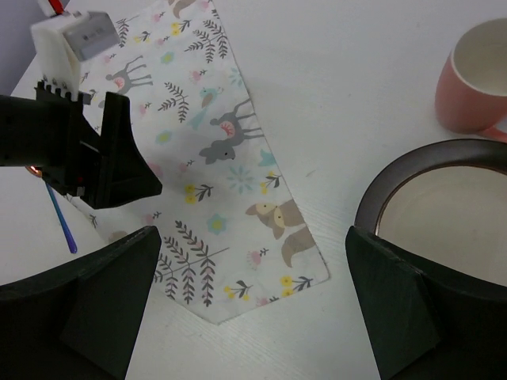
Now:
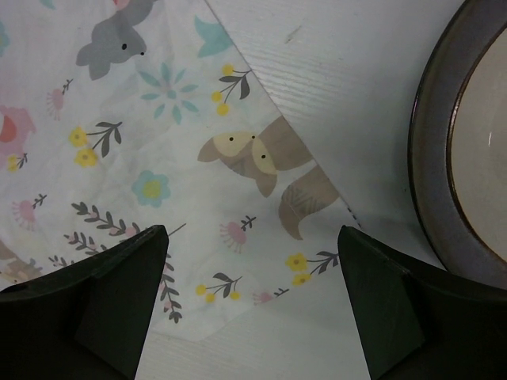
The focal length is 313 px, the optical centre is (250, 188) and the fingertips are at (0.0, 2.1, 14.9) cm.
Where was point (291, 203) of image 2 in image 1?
[289, 244]
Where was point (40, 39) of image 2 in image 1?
[185, 140]
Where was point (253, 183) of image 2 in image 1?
[271, 230]
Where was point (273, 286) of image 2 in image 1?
[270, 295]
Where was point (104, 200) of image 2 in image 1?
[191, 223]
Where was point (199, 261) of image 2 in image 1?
[230, 271]
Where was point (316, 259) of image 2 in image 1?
[298, 280]
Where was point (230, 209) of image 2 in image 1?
[256, 243]
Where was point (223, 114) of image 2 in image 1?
[263, 193]
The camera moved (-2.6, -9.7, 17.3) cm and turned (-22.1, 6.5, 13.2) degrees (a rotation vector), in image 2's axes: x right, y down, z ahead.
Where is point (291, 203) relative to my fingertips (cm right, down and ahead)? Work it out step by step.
In image 1: (289, 244)
Lens distortion: small
Corrected for the turn = (289, 244) rotated by (22.1, -6.5, -13.2) degrees = (251, 116)
Disparity in y = 116 - 203 = -87 px
Pixels from centre = 116 - 188 = -72 px
Depth = (focal length × move down - pixels from centre × move ahead) / disparity = (313 × (-9.7) - (-72) × 17.3) / (-87) = (-3036.1 - (-1245.6)) / (-87) = -1790.5 / (-87) = 20.6 cm
Right of the camera = (x - centre x) × depth / focal length = (291 - 250) × 20.6 / 313 = 2.7 cm
Down from the camera = (y - centre y) × depth / focal length = (203 - 188) × 20.6 / 313 = 1.0 cm
From the fingertips = (right, down, depth) - fingertips = (2.7, 1.0, 20.6) - (0.0, 2.1, 14.9) = (2.7, -1.1, 5.7) cm
Would closing now pinch that exact spot? no
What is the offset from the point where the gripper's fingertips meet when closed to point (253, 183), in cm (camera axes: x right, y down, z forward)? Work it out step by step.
In image 1: (271, 230)
Lens distortion: small
Corrected for the turn = (271, 230) rotated by (22.1, -6.5, -13.2) degrees = (230, 106)
Disparity in y = 106 - 183 = -77 px
Pixels from centre = 106 - 188 = -82 px
Depth = (focal length × move down - pixels from centre × move ahead) / disparity = (313 × (-9.7) - (-82) × 17.3) / (-77) = (-3036.1 - (-1418.6)) / (-77) = -1617.5 / (-77) = 21.0 cm
Right of the camera = (x - centre x) × depth / focal length = (253 - 250) × 21.0 / 313 = 0.2 cm
Down from the camera = (y - centre y) × depth / focal length = (183 - 188) × 21.0 / 313 = -0.3 cm
From the fingertips = (right, down, depth) - fingertips = (0.2, -0.3, 21.0) - (0.0, 2.1, 14.9) = (0.2, -2.4, 6.1) cm
Would closing now pinch that exact spot? no
